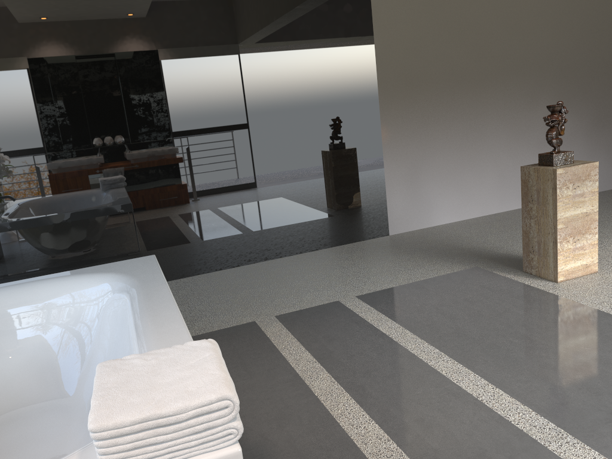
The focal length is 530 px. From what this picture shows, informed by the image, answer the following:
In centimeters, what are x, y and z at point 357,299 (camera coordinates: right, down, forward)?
(32, 47, 331)

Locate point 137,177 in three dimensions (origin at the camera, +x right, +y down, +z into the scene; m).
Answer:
(-1.26, -0.35, 3.95)

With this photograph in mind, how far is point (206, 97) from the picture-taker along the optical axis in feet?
13.2

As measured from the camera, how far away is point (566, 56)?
5.20m

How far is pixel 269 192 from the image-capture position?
14.2ft

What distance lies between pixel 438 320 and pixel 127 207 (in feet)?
7.91

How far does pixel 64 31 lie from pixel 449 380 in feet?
10.8

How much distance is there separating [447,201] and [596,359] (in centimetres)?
279

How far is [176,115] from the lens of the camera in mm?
3974

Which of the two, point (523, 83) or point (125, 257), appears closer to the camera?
point (125, 257)

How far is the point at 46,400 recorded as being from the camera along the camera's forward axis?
7.89ft

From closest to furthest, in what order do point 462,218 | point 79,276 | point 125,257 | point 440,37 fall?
1. point 79,276
2. point 125,257
3. point 440,37
4. point 462,218

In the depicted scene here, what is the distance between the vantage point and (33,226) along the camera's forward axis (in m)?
3.75

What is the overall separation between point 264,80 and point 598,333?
9.52 feet

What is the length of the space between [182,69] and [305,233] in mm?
1632

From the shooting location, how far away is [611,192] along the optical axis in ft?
18.3

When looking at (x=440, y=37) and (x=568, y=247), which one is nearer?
(x=568, y=247)

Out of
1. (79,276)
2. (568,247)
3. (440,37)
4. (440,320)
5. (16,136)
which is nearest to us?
(79,276)

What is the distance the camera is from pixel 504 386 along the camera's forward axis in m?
2.17

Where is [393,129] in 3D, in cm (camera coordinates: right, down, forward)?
(77, -83, 465)

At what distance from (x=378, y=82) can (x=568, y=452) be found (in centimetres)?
342

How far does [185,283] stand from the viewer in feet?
13.3
